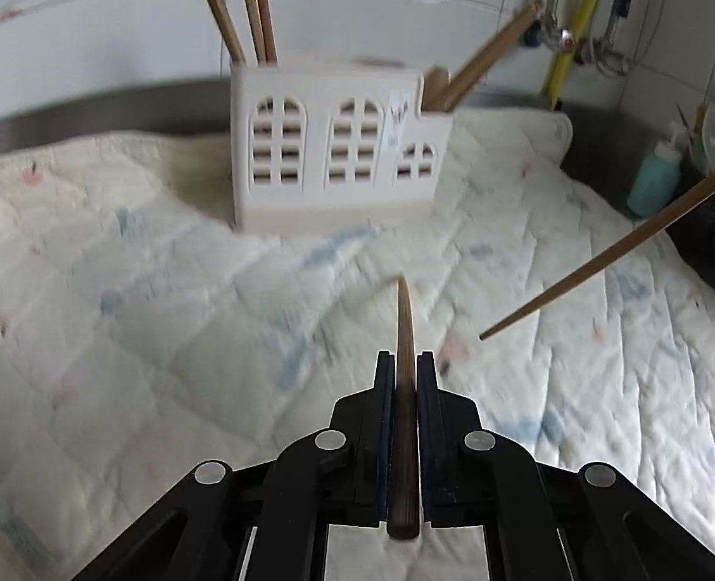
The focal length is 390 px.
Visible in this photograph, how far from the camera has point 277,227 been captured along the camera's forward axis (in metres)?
0.327

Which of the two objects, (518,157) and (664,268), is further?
(518,157)

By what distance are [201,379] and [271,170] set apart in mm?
168

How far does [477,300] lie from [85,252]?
33.1 centimetres

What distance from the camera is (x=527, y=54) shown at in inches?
16.79

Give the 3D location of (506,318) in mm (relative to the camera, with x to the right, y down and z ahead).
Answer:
(99, 20, 249)

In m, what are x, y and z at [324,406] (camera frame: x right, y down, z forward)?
(-0.019, 0.063, 0.207)

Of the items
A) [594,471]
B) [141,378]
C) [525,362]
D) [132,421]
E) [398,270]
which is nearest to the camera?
[594,471]

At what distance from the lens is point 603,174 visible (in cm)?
58.3

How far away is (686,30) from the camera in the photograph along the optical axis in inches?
13.78

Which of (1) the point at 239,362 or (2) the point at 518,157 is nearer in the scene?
(1) the point at 239,362

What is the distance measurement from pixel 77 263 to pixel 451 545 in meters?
0.332

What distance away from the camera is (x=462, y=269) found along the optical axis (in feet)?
1.030

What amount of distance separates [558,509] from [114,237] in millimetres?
361

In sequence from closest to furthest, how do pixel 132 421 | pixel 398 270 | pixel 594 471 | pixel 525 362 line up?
pixel 594 471 → pixel 132 421 → pixel 525 362 → pixel 398 270

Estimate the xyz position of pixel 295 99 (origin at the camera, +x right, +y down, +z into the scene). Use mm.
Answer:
(-48, -137, 258)

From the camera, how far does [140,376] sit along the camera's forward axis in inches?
8.02

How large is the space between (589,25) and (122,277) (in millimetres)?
638

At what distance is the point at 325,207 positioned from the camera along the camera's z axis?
1.069 ft

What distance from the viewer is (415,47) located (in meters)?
0.387

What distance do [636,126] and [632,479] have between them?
0.614 metres

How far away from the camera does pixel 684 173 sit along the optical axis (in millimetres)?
403

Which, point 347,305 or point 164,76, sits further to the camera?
point 164,76
